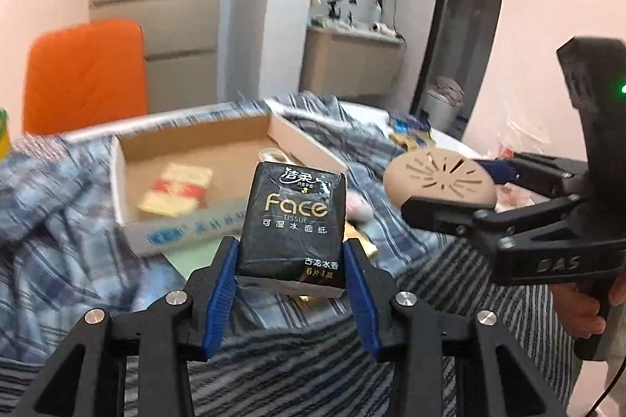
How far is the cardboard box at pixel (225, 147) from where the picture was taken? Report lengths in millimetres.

407 mm

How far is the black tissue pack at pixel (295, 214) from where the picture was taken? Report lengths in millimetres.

123 mm

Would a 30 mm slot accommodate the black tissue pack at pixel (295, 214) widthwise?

No

